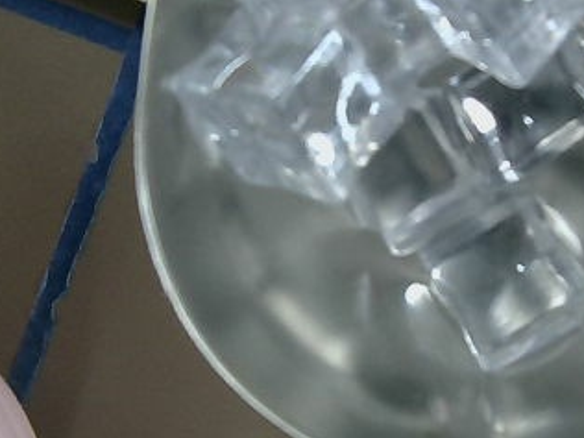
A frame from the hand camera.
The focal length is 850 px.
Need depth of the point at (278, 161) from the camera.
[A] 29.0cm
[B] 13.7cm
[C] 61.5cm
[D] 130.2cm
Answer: [B] 13.7cm
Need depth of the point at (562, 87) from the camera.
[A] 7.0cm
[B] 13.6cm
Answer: [B] 13.6cm
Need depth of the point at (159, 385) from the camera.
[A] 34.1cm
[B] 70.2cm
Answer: [A] 34.1cm
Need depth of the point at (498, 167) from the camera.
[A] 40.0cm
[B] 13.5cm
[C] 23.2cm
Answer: [B] 13.5cm
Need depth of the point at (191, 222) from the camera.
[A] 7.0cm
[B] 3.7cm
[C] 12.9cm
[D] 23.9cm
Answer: [C] 12.9cm
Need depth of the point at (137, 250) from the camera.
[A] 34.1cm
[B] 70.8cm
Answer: [A] 34.1cm
